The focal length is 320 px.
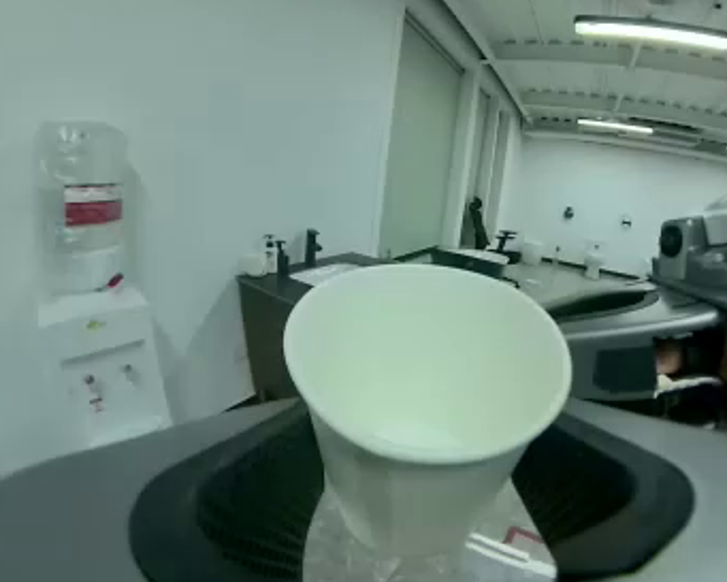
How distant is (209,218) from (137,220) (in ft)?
0.92

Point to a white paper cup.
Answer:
(425,393)

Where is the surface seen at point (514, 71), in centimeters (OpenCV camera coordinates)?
(189.4, -283.5, 326.7)

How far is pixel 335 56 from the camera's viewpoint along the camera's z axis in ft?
4.67

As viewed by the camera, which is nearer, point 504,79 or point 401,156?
point 401,156

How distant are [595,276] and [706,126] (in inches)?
115.49

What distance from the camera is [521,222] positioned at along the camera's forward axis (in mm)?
5141

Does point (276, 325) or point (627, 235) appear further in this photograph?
point (627, 235)

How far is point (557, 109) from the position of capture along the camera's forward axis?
384.7cm

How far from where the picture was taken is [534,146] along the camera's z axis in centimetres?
469.1

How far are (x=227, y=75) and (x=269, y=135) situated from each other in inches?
12.33

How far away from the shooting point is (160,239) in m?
1.09

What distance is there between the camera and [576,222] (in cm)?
465.2

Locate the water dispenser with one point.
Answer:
(97, 314)

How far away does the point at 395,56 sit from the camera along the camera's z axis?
178.6 centimetres

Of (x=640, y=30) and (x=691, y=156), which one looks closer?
(x=640, y=30)

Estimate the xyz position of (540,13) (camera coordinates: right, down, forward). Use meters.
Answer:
(1.498, -2.450, 1.944)

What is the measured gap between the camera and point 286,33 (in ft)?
3.84

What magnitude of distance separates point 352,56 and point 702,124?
16.351 feet
